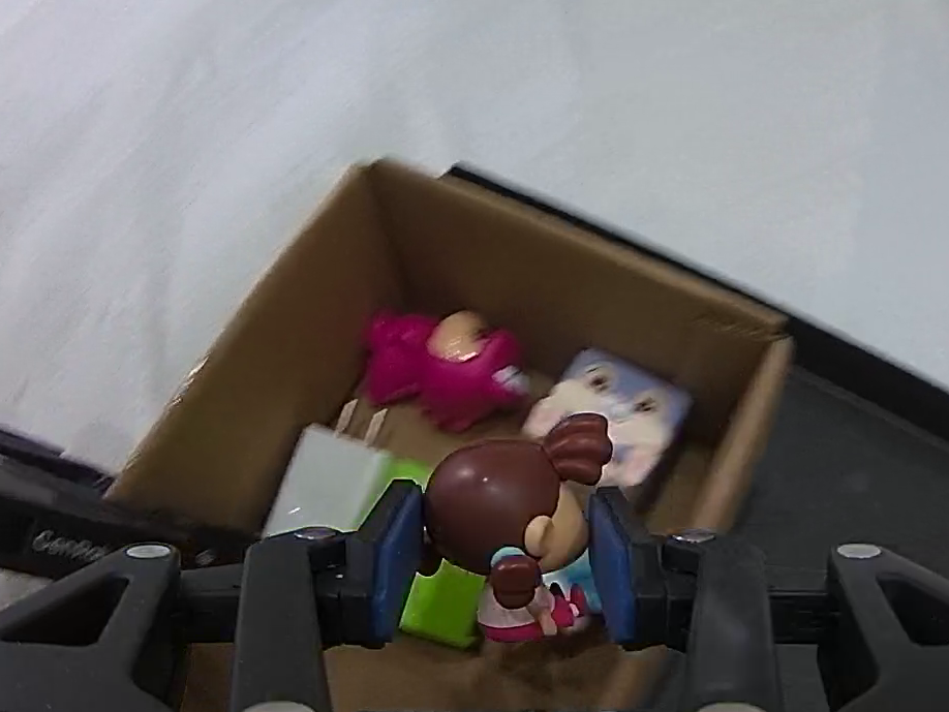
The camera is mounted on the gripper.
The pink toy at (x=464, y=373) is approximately 4.4 centimetres in width.
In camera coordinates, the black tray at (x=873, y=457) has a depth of 29.1 centimetres.
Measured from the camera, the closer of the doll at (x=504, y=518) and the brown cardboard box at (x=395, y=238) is the doll.
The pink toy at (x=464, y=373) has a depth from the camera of 28.6 centimetres.
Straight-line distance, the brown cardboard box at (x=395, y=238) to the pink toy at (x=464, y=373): 5.9 centimetres.
